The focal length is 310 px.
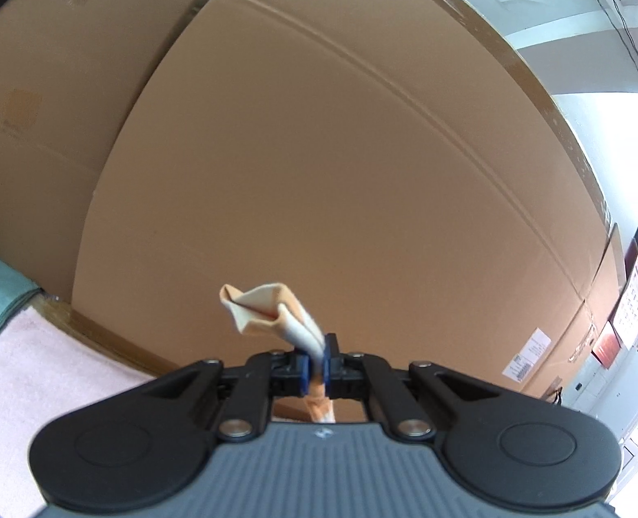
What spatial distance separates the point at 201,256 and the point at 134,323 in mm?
102

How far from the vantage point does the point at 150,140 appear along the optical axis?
0.659 ft

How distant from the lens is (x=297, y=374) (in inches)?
3.88

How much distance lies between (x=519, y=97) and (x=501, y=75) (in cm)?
3.6

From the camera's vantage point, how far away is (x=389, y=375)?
0.291 feet

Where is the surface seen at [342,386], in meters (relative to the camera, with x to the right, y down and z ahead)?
(0.008, 0.044, 0.098)

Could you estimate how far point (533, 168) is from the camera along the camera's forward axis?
0.280 meters

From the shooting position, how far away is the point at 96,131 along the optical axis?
20.0cm

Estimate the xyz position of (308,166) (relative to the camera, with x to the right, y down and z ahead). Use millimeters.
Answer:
(-9, -73, 235)

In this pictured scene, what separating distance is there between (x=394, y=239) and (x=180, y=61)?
0.241 m

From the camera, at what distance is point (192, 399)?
6.9 centimetres

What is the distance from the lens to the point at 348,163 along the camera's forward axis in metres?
0.240

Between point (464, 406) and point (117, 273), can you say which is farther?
point (117, 273)

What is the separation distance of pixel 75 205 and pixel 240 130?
0.174 metres

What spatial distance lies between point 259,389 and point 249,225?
181 millimetres

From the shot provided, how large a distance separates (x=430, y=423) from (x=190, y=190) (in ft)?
0.737

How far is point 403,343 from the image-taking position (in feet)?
1.058

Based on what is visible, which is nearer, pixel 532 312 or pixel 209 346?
pixel 209 346

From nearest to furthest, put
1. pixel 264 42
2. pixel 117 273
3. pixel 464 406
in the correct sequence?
1. pixel 464 406
2. pixel 264 42
3. pixel 117 273

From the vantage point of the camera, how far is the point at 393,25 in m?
0.205

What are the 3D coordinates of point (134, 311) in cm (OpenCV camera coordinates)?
(-17.4, 4.8, 24.7)

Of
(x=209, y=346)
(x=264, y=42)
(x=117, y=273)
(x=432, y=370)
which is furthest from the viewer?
(x=209, y=346)

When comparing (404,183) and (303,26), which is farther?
(404,183)
